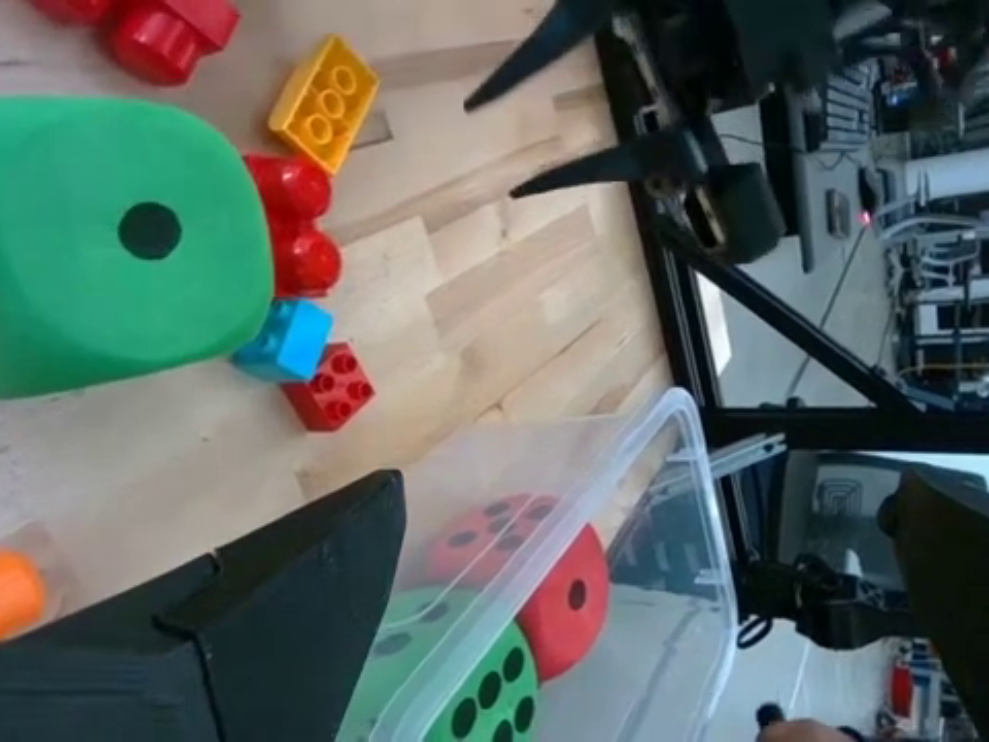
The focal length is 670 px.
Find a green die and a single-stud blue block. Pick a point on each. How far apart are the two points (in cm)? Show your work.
Green die: at (95, 254), depth ≈ 18.0 cm
Single-stud blue block: at (279, 359), depth ≈ 28.0 cm
Difference across the image ≈ 2.6 cm
Depth difference = 28.0 - 18.0 = 10.0 cm
Total distance = sqrt(difference across the image^2 + depth difference^2) = sqrt(2.6^2 + 10.0^2) = 10.3 cm
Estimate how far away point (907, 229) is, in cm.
480.1
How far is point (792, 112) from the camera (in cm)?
95.0
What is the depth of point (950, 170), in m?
4.598
